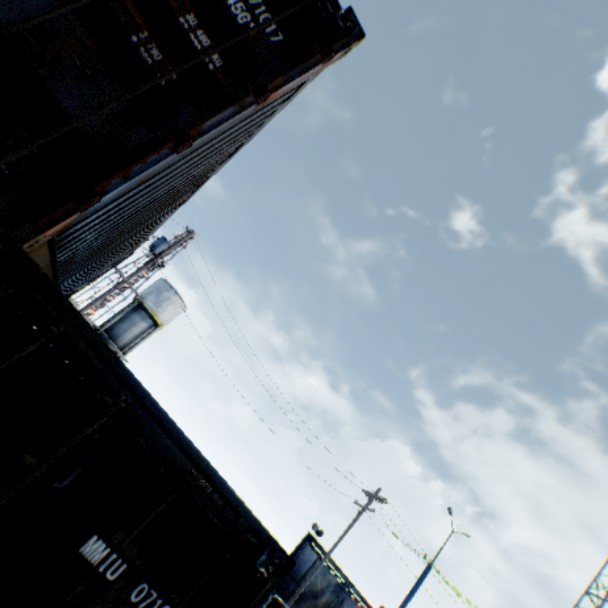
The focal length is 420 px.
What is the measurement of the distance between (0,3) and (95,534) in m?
2.93

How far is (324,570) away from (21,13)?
36.4 meters

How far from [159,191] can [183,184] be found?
0.97m

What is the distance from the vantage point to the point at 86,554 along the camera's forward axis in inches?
84.8

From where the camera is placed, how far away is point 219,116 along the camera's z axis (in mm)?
2776

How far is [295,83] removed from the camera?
10.6 ft

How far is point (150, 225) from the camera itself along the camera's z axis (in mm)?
7810

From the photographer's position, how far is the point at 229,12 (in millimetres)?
2907

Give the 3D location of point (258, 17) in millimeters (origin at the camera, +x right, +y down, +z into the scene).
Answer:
(-331, -2034, 3022)

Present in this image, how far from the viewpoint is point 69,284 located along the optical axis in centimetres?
809

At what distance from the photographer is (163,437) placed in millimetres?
2402

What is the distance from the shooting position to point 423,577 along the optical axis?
62.7 feet

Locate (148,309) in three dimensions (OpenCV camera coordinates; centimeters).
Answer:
(-1478, 54, 3884)

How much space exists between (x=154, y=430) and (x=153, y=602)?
3.18 feet

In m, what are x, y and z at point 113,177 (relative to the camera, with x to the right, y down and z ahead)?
(-1.12, -0.75, 2.42)

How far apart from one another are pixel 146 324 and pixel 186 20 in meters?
39.4

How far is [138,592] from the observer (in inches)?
89.9
